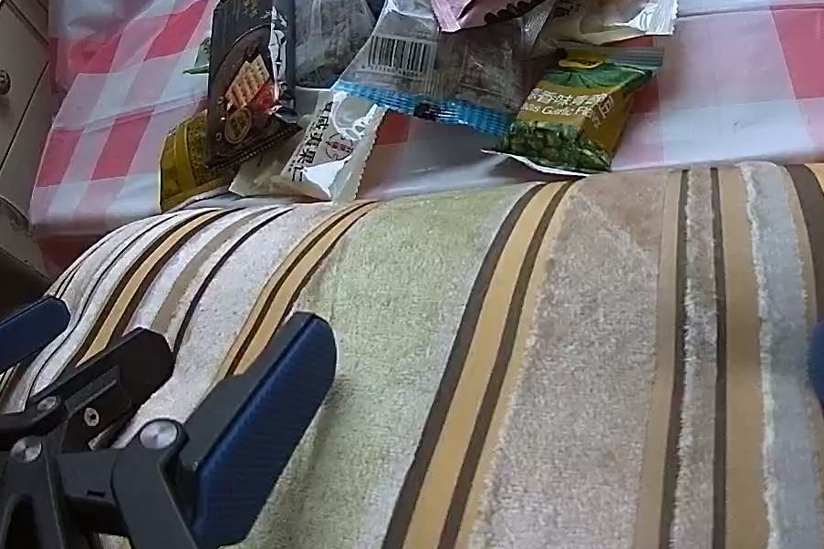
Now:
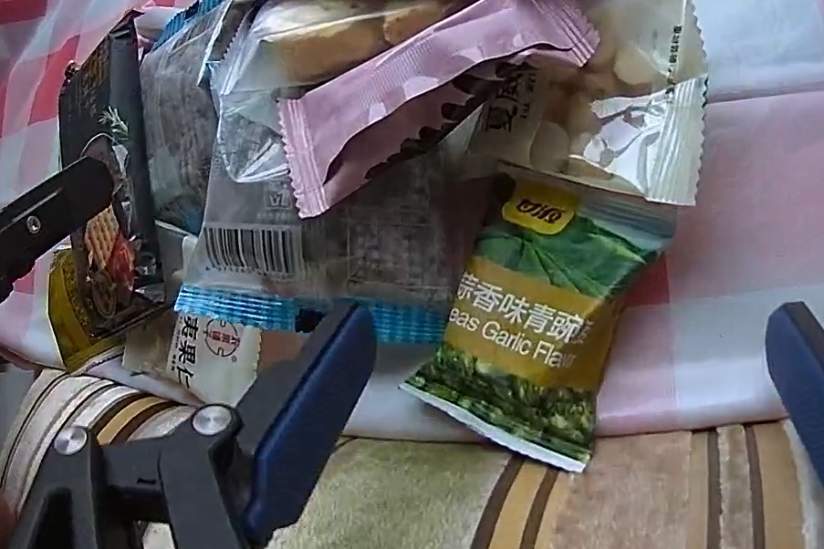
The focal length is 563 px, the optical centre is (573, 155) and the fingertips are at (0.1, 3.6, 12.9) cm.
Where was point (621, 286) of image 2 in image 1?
[630, 87]
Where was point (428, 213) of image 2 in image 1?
[512, 59]
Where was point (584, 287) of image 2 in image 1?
[607, 85]
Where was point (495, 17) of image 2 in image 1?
out of view
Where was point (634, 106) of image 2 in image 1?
[640, 0]
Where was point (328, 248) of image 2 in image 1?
[451, 60]
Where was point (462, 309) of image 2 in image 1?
[530, 103]
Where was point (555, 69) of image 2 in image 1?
out of view
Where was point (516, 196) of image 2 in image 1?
[567, 57]
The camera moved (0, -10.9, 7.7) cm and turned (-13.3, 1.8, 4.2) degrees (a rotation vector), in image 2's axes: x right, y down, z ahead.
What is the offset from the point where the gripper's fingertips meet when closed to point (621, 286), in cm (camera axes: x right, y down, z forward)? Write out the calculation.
In image 1: (630, 87)
Lens distortion: small
Without the rotation = (630, 87) rotated by (13.3, -1.8, -4.2) degrees = (605, -55)
Shift in y = -55 − 286 = -341 px
Pixels from centre = -55 − 155 = -210 px
Depth = (focal length × move down − pixels from centre × move ahead) ÷ shift = (563 × (-10.9) − (-210) × 7.7) ÷ (-341) = (-6136.7 − (-1617)) ÷ (-341) = -4519.7 ÷ (-341) = 13.3 cm
Right of the camera = (x − centre x) × depth ÷ focal length = (621 − 573) × 13.3 ÷ 563 = 1.1 cm
Down from the camera = (y − centre y) × depth ÷ focal length = (286 − 155) × 13.3 ÷ 563 = 3.1 cm
From the fingertips = (right, down, depth) − fingertips = (1.1, 3.1, 13.3) − (0.1, 3.6, 12.9) = (1.0, -0.5, 0.4) cm
Would closing now pinch that exact spot? yes
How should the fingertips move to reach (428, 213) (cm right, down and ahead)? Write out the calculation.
In image 1: (512, 59)
Lens distortion: small
Without the rotation = (512, 59) rotated by (13.3, -1.8, -4.2) degrees = (477, -78)
Shift in y = -78 − 213 = -291 px
Pixels from centre = -78 − 155 = -233 px
Depth = (focal length × move down − pixels from centre × move ahead) ÷ shift = (563 × (-10.9) − (-233) × 7.7) ÷ (-291) = (-6136.7 − (-1794.1)) ÷ (-291) = -4342.6 ÷ (-291) = 14.9 cm
Right of the camera = (x − centre x) × depth ÷ focal length = (428 − 573) × 14.9 ÷ 563 = -3.8 cm
Down from the camera = (y − centre y) × depth ÷ focal length = (213 − 155) × 14.9 ÷ 563 = 1.5 cm
From the fingertips = (right, down, depth) − fingertips = (-3.8, 1.5, 14.9) − (0.1, 3.6, 12.9) = (-3.9, -2.1, 2.0) cm
Would closing now pinch that exact spot? no
